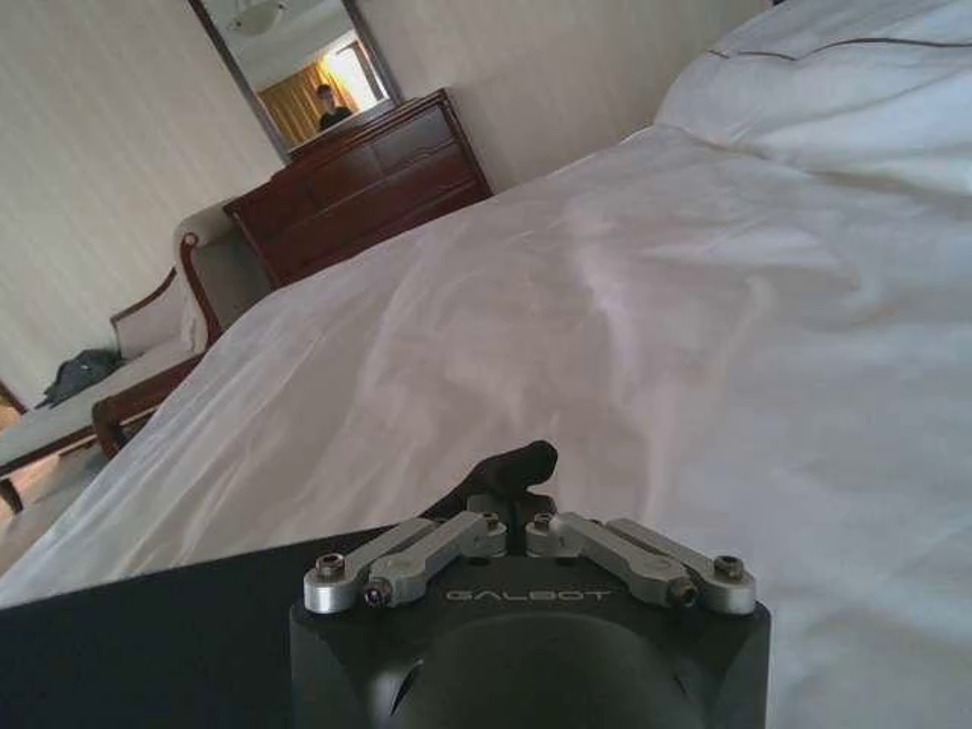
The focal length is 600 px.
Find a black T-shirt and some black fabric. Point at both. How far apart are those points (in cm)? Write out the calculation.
Black T-shirt: at (342, 113), depth ~ 298.3 cm
Black fabric: at (93, 365), depth ~ 328.1 cm
Gap across the image ~ 193.5 cm
Depth gap = 328.1 - 298.3 = 29.8 cm
Total distance = sqrt(gap across the image**2 + depth gap**2) = sqrt(193.5**2 + 29.8**2) = 195.8 cm
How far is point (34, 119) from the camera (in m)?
3.015
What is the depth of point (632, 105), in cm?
300.1
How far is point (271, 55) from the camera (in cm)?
286.0
